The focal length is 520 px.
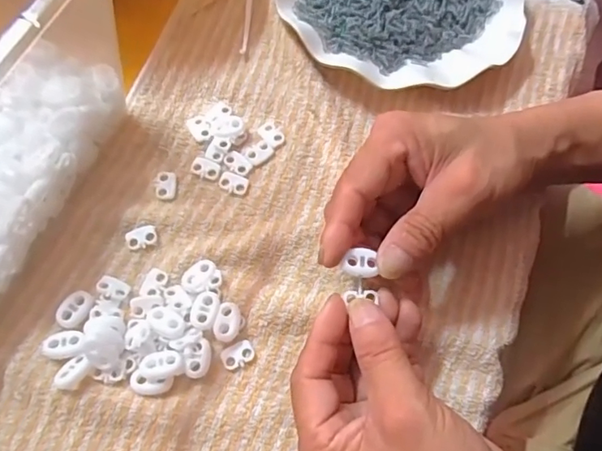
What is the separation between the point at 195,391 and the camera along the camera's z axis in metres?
0.286

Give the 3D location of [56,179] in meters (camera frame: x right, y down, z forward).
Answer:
(-0.134, -0.025, 0.282)

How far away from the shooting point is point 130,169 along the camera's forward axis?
1.094 ft

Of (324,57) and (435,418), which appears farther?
(324,57)

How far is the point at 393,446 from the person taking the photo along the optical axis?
216 millimetres

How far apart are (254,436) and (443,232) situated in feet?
0.486

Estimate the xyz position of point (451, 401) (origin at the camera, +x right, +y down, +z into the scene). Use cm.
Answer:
(8.5, 10.0, 29.3)

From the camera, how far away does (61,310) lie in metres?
0.291

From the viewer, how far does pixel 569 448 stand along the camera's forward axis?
1.111ft

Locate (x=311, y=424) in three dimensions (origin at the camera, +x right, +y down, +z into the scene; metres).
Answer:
(0.005, 0.092, 0.238)

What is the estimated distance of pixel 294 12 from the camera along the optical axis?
1.188 ft

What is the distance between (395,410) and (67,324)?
0.613 feet

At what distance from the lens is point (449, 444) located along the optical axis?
0.690 feet

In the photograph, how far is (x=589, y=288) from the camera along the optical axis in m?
0.393

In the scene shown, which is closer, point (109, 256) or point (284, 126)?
point (109, 256)

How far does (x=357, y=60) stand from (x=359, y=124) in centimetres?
4.3

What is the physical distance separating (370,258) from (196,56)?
7.87 inches

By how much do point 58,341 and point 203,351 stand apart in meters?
0.079

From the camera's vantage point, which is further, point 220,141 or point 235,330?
point 220,141

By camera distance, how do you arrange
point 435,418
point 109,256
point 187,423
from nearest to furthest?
point 435,418
point 187,423
point 109,256

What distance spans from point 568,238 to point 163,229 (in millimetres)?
304

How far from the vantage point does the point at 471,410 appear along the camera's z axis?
0.292 metres

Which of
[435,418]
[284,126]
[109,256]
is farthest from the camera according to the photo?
[284,126]
